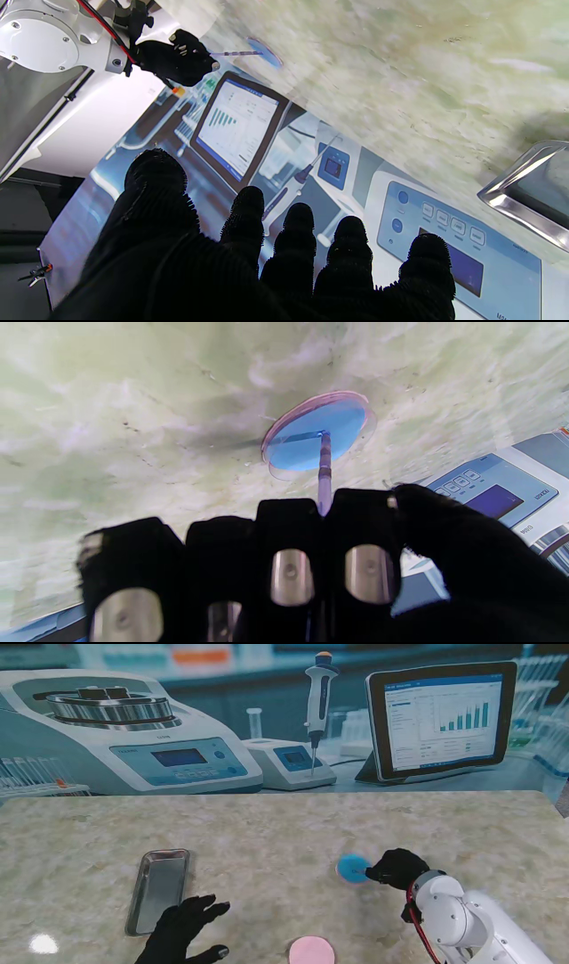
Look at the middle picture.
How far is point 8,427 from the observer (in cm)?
9.4

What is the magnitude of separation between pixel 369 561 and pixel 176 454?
123 mm

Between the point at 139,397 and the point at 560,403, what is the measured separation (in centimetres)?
60.9

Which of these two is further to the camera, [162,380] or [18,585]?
[18,585]

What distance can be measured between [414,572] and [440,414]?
34.3 centimetres

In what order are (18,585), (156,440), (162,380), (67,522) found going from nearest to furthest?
(162,380)
(156,440)
(67,522)
(18,585)

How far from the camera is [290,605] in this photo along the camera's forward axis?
2.73 inches

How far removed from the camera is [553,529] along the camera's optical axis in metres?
0.518

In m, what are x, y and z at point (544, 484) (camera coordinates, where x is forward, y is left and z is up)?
(0.581, -0.638, -0.003)

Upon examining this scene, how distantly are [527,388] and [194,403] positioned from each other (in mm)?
364

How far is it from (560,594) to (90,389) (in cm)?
16.3

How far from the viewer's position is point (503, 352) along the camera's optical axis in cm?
18.4

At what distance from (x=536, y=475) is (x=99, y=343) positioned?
865mm

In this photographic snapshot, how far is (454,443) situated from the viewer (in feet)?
1.172

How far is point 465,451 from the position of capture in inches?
16.93

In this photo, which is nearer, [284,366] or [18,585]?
[284,366]

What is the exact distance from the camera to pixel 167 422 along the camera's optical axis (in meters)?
0.122

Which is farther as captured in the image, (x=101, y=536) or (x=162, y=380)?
(x=162, y=380)

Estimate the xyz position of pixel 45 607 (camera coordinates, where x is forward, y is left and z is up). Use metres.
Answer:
(0.319, 0.320, -0.168)

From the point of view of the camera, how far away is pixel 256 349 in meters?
0.105

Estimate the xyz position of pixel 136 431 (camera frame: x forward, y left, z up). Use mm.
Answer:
(119, 72, 25)

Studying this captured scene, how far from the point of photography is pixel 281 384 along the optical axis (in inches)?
5.05

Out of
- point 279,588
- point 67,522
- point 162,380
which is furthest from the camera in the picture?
point 67,522
